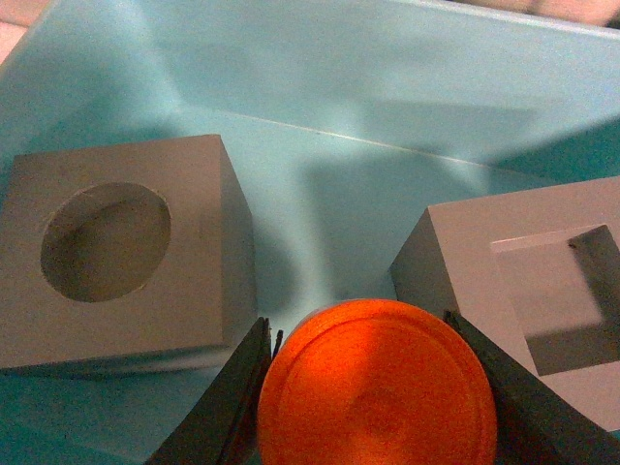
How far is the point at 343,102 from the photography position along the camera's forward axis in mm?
241

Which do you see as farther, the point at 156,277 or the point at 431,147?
the point at 431,147

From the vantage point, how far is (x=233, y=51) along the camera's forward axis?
0.227 metres

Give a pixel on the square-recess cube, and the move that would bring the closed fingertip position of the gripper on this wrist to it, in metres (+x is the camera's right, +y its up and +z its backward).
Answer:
(529, 292), offset (0.076, 0.001, -0.046)

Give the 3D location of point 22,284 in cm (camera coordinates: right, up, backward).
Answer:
(-10.7, -1.8, -14.2)

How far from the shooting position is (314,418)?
7.3 cm

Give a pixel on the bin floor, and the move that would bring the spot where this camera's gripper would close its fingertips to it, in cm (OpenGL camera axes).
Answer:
(319,165), offset (-0.2, 7.1, -15.9)

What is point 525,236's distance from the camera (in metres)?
0.151

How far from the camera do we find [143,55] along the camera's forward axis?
231 millimetres

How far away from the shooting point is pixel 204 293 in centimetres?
13.9

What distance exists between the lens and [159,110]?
26.0 cm

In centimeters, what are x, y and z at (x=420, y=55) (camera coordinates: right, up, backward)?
(5.7, 9.4, -19.8)

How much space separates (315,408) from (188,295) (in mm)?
80

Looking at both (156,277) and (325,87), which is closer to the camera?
(156,277)

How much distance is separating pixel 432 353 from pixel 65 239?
15.0cm

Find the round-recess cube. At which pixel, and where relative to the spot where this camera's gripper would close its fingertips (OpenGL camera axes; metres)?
[122, 252], offset (-0.084, 0.016, -0.054)

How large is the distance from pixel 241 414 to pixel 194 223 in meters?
0.096

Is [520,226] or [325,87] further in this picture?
[325,87]

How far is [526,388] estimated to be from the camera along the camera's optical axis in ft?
0.232
